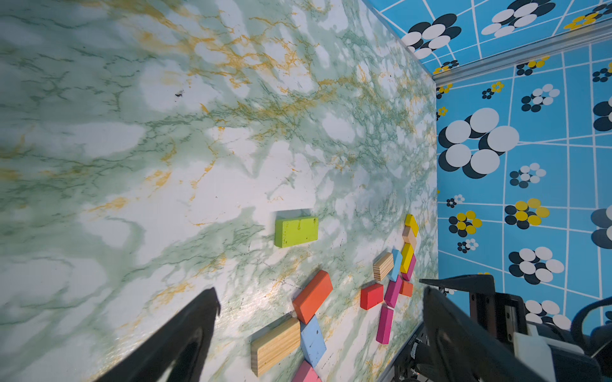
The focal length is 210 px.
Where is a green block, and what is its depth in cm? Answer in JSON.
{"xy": [296, 231], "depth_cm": 26.6}
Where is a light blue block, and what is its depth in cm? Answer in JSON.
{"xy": [313, 343], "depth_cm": 28.8}
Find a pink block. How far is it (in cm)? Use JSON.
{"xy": [383, 335], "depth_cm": 42.8}
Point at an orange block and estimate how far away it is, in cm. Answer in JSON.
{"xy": [309, 301], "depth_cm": 28.2}
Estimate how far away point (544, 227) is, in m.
0.622
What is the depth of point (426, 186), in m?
0.669
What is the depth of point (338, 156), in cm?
35.3
